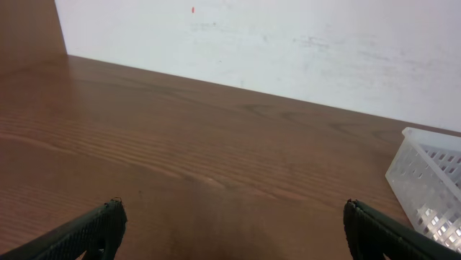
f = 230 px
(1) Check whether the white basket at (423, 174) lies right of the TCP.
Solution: Yep.
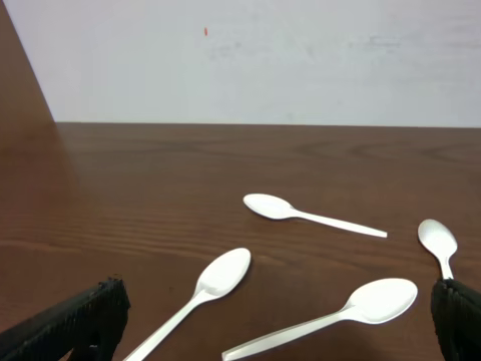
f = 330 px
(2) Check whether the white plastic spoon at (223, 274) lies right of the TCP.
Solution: Nope.
